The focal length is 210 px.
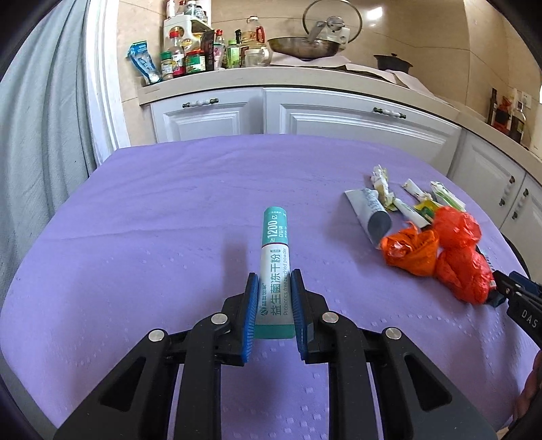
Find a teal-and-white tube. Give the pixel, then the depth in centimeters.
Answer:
(275, 261), 12.0 centimeters

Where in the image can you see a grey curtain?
[37, 135]

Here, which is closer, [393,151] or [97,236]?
[97,236]

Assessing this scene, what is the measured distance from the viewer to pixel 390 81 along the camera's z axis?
51.3cm

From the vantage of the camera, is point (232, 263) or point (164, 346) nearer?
point (164, 346)

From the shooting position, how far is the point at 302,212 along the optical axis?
0.218 m

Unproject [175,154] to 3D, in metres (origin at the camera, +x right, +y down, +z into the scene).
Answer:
(-0.187, -0.138, 0.347)

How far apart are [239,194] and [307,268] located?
12.8 cm

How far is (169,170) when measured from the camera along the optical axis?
30.4 cm

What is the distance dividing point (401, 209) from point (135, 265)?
28.6cm

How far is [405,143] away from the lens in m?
0.574

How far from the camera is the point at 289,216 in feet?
0.700

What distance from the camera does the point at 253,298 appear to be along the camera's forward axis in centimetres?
9.4

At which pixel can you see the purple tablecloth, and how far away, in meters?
(163, 217), 0.212 meters

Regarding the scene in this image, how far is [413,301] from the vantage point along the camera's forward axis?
0.434ft

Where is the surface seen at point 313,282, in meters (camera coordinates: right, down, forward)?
(0.031, 0.042, 0.153)

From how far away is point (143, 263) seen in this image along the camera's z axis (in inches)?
6.38

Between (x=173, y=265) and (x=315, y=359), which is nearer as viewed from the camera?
(x=315, y=359)

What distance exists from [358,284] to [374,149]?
13.65 inches

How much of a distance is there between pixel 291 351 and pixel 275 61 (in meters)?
0.792
